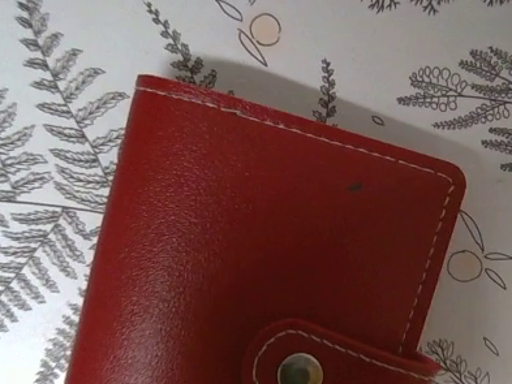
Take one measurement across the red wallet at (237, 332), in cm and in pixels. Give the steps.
Physical size ~ 7.8 cm
Endpoints: (86, 296), (432, 379)
Size in the image = sqrt((432 - 86)**2 + (379 - 296)**2) = 356 px
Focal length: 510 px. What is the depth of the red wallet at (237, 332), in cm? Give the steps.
Depth = focal length * physical size / size in the image = 510 * 7.8 / 356 = 11.2 cm
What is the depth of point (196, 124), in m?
0.105
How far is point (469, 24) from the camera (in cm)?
11.7
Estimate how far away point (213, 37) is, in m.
0.119
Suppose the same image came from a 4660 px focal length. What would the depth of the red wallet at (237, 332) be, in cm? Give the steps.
Depth = focal length * physical size / size in the image = 4660 * 7.8 / 356 = 102.1 cm
